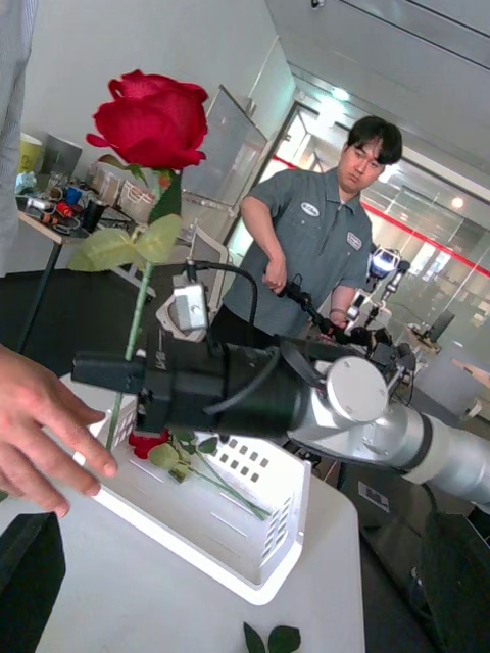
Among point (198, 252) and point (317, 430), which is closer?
point (317, 430)

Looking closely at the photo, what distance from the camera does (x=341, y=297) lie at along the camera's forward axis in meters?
1.500

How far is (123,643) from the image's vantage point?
47.7 cm

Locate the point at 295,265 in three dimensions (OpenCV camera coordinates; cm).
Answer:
(18.8, -21.8, 143.1)

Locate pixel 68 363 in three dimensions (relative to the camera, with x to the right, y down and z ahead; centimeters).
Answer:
(-96.7, 20.6, 221.9)

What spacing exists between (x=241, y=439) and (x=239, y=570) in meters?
0.244

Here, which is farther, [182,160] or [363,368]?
[363,368]

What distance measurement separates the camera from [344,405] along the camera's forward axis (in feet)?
1.168

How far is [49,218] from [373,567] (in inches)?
89.20

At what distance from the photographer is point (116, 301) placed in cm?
329.1

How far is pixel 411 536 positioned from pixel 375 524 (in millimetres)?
268

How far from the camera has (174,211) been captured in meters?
0.307

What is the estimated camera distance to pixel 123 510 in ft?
1.972

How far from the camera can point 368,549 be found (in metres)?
2.053

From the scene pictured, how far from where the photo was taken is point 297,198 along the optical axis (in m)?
1.391

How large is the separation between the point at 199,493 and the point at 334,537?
31.8 cm

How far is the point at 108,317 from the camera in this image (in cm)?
295.2

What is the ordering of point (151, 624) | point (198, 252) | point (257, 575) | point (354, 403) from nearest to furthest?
point (354, 403), point (151, 624), point (257, 575), point (198, 252)

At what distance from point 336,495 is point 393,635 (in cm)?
115.5

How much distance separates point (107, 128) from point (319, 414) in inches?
11.42

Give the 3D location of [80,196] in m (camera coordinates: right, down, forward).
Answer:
(-0.855, -0.687, 2.094)

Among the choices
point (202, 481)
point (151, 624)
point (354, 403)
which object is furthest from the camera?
point (202, 481)

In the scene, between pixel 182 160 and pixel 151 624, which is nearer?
pixel 182 160
